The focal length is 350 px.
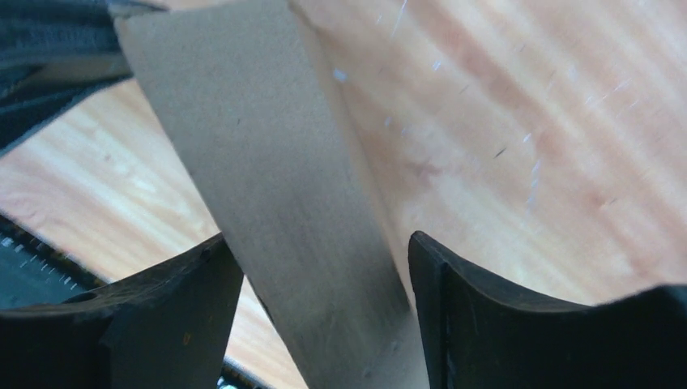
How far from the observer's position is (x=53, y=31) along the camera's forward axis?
0.073 m

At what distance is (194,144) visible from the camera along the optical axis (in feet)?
0.289

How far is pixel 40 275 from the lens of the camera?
24.6 centimetres

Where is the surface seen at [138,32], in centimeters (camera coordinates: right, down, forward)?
(-4.8, -3.8, 8.2)

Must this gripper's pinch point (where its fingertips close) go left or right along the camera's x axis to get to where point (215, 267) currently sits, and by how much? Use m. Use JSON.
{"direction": "left", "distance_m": 0.034}

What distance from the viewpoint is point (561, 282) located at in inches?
9.17

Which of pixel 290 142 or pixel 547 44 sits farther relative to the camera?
pixel 547 44

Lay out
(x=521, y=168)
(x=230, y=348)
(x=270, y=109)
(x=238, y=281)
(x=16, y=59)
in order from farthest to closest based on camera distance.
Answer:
(x=230, y=348) → (x=521, y=168) → (x=238, y=281) → (x=270, y=109) → (x=16, y=59)

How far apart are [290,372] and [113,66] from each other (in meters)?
0.247

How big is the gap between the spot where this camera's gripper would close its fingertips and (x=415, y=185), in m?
0.087

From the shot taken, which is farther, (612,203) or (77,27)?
(612,203)

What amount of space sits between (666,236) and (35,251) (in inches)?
16.71

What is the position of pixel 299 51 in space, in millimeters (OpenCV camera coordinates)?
(-12, -42, 104)

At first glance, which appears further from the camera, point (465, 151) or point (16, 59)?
point (465, 151)

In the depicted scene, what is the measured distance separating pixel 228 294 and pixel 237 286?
0.034ft

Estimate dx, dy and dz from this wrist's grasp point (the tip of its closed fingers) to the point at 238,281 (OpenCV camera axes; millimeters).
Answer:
(-34, 17, -14)

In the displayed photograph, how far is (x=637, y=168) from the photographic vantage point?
207 mm

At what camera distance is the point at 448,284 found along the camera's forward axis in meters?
0.092

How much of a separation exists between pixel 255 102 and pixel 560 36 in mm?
178

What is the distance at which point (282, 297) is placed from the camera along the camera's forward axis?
0.104m

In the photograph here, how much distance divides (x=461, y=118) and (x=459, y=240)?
78mm

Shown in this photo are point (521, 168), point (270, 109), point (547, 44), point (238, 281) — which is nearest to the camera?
point (270, 109)

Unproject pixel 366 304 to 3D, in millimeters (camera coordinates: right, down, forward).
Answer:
(9, 39, 121)

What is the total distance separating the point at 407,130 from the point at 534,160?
0.260 ft

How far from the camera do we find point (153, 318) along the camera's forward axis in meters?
0.075

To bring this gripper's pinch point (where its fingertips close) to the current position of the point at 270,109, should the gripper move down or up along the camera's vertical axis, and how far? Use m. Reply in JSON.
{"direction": "up", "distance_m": 0.042}

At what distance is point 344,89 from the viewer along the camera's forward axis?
198 millimetres
